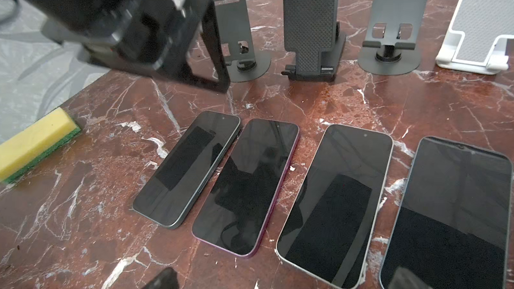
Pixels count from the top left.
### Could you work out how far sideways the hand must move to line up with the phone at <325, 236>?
Should be 39 millimetres to the right.

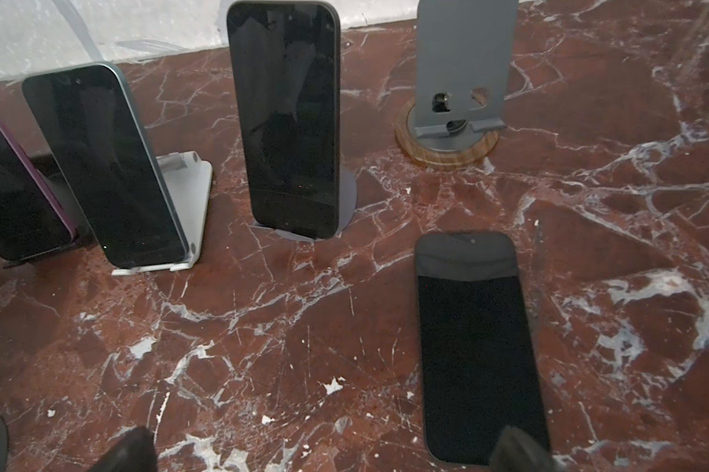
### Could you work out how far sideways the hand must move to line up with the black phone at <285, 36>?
Should be 18 millimetres to the left.

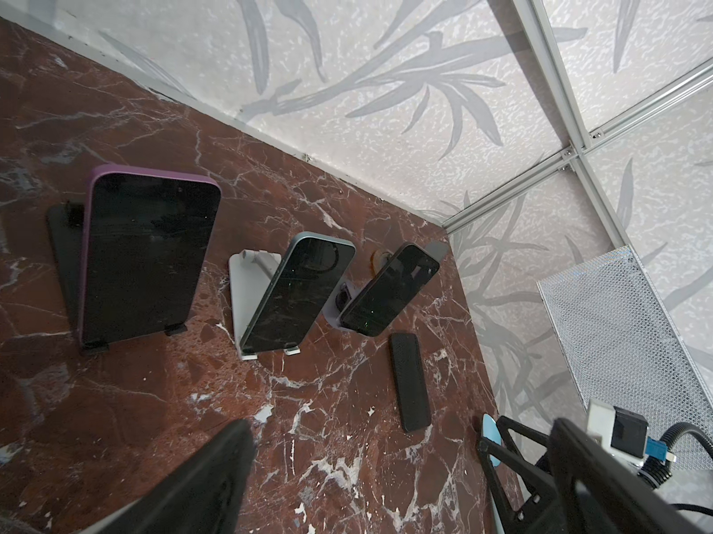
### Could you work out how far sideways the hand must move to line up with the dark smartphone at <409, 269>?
Should be 16 millimetres to the right.

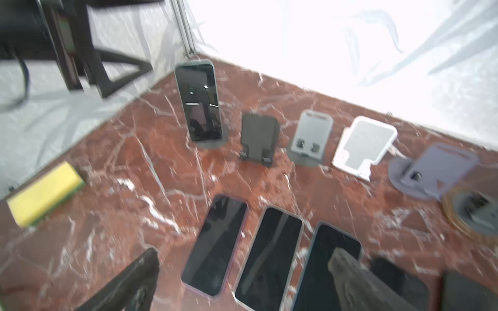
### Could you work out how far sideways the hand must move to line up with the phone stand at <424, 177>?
Should be 313 millimetres to the right.

